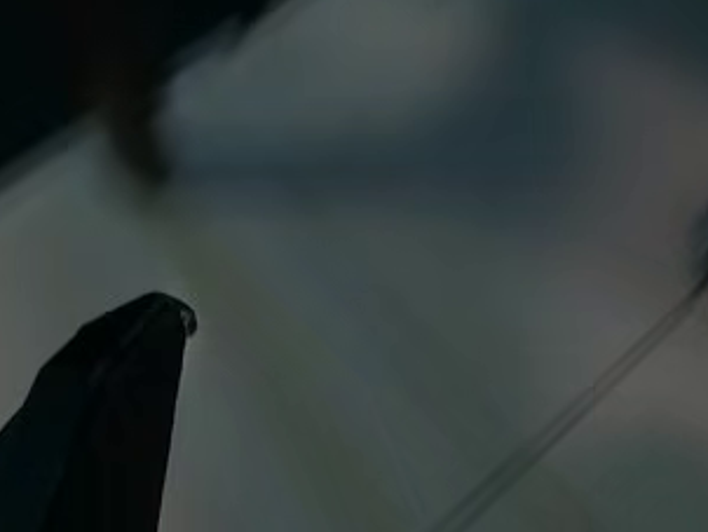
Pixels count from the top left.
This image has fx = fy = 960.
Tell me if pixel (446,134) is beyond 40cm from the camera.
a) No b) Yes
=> b
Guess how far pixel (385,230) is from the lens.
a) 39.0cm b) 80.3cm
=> b
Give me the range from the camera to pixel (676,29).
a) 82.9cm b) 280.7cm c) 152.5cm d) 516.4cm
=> a
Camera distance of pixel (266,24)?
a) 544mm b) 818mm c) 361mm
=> b
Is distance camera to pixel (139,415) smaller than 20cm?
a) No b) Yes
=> b
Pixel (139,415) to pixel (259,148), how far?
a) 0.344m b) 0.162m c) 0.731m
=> c
